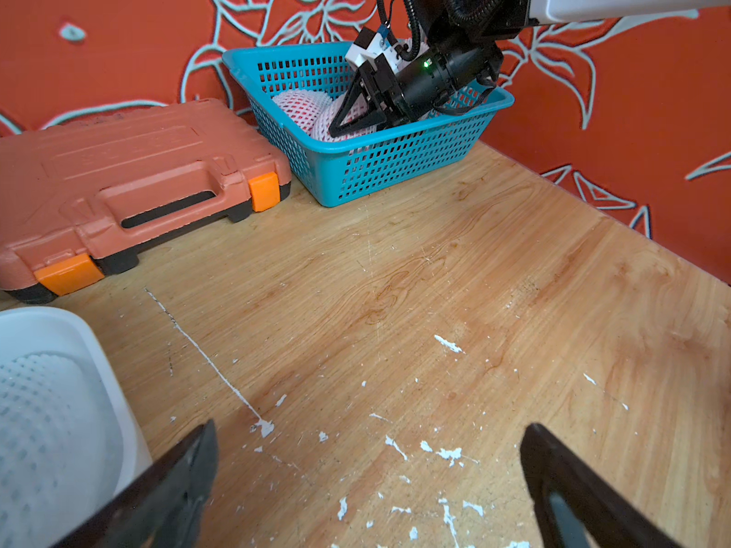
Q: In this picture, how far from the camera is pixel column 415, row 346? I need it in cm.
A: Somewhere near 29.2 cm.
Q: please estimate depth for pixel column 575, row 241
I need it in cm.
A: The camera is 42.1 cm from pixel column 575, row 241.
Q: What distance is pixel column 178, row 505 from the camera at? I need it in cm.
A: Close to 8.3 cm.
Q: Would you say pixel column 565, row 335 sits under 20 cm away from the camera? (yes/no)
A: no
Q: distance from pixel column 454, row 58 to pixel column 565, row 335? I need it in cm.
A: Approximately 30.8 cm.
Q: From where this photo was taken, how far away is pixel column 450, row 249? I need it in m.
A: It's about 0.381 m away.
